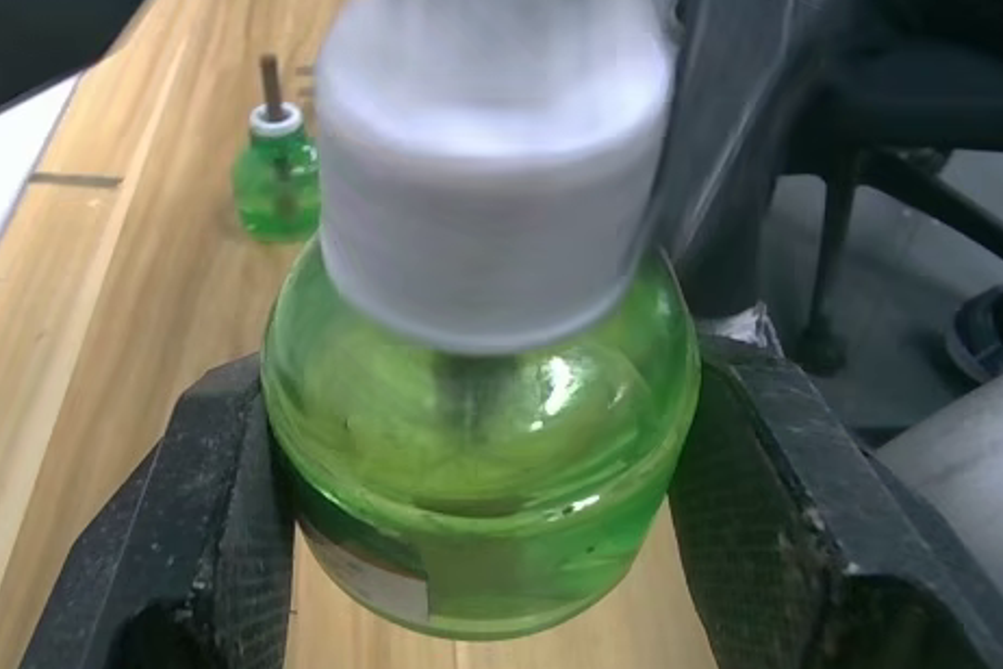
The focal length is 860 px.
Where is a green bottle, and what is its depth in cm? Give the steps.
Location: (483, 494)
Edge pixels: (277, 436), (676, 454)
Size in the image = sqrt((676 - 277)^2 + (454 - 436)^2) = 399 px
Actual size ≈ 3.5 cm
Depth = focal length * actual size / size in the image = 860 * 3.5 / 399 = 7.5 cm
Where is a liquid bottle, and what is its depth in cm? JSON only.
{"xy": [483, 355], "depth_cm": 6.4}
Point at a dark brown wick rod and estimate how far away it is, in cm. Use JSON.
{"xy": [274, 114], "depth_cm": 35.5}
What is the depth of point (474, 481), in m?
0.069
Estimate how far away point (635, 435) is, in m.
0.070
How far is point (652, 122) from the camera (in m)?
0.058
